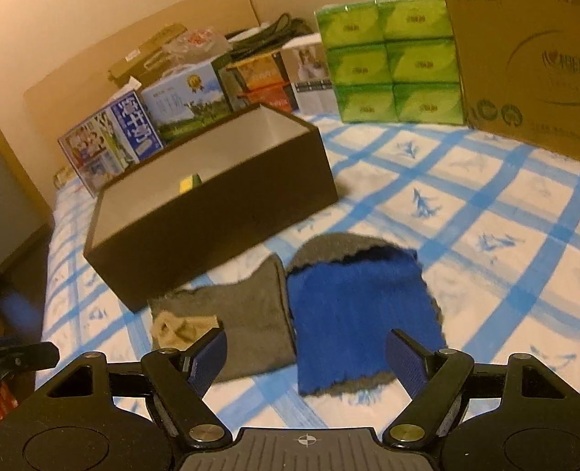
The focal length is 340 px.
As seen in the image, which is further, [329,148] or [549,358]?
[329,148]

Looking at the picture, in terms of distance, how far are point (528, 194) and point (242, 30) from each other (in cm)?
181.0

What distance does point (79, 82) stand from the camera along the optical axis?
1.34 m

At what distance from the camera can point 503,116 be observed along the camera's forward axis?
1.503 ft

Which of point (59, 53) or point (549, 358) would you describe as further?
point (59, 53)

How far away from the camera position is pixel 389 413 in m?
0.24

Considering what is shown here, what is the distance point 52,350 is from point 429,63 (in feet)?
2.13

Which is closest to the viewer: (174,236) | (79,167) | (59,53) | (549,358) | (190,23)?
(549,358)

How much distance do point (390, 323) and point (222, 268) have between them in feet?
0.82

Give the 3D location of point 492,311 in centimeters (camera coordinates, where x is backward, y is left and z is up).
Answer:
(-27.2, -18.8, -6.9)

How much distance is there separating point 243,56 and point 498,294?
4.554 ft

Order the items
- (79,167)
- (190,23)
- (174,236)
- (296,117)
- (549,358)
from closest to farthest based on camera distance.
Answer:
(549,358), (174,236), (296,117), (79,167), (190,23)

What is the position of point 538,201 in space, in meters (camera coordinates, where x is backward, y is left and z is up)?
(-0.346, -0.312, 0.048)

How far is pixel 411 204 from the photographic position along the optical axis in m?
0.43

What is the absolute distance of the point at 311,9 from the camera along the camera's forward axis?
4.469ft

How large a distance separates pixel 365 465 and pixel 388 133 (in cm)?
61.7

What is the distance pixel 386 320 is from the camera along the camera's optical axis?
0.29 metres

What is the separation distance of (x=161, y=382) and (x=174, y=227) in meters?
0.35

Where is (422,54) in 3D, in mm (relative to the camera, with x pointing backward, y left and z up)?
(-509, -228, 324)

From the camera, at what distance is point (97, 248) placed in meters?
0.38

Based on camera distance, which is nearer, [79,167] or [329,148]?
[329,148]

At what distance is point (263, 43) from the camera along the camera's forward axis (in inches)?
52.75

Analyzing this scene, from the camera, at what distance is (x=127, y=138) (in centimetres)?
93.3
